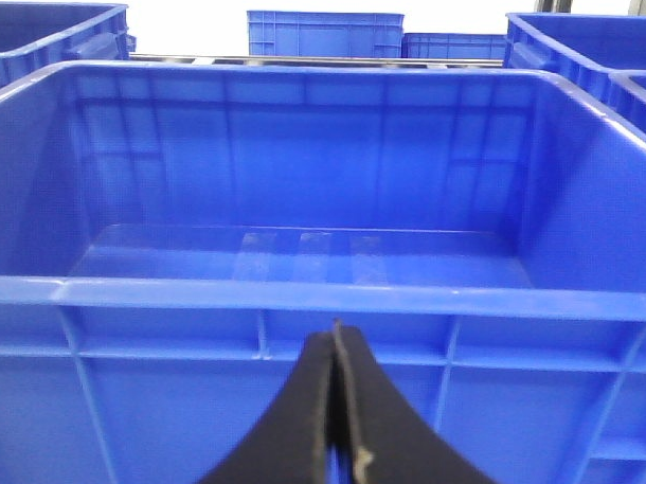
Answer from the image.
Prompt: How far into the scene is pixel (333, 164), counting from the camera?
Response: ~0.483 m

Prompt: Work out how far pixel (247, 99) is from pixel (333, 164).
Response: ~0.097 m

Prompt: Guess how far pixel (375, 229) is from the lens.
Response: ~0.519 m

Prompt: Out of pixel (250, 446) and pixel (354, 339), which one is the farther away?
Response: pixel (354, 339)

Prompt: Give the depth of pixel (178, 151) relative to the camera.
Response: ~0.477 m

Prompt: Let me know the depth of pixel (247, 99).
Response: ~0.451 m

